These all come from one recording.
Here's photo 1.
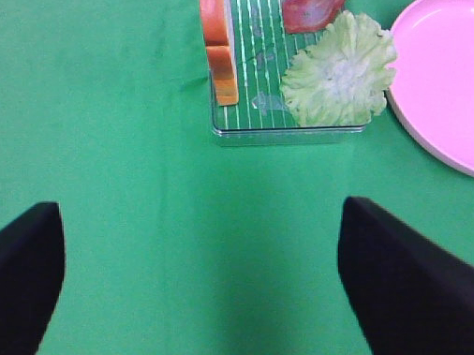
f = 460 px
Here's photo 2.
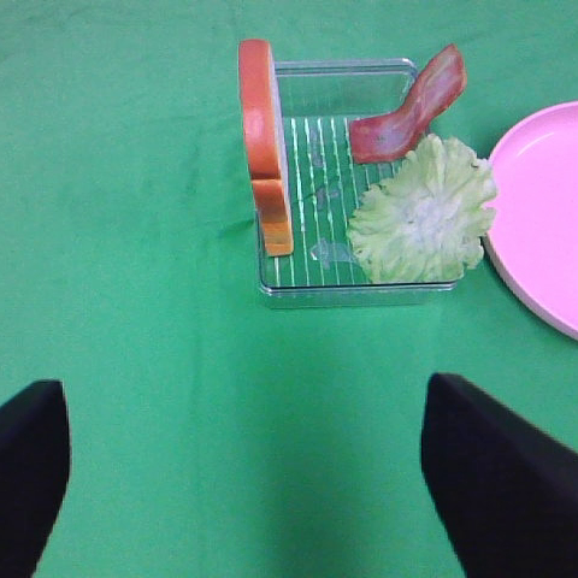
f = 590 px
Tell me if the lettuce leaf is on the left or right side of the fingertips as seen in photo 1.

Right

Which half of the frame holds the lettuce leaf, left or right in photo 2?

Right

